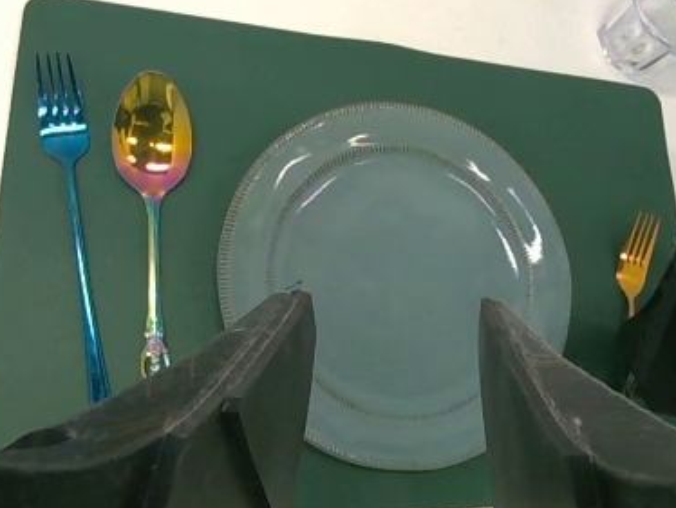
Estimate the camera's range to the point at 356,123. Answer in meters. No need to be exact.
Around 0.44m.
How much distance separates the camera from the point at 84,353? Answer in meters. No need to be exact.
Around 0.38m.
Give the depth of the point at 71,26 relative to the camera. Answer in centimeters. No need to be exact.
Around 42cm.
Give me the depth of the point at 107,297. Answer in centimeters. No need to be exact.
Around 39cm.
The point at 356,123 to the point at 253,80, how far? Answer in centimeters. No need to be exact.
Around 7cm.
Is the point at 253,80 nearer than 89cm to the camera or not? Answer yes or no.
Yes.
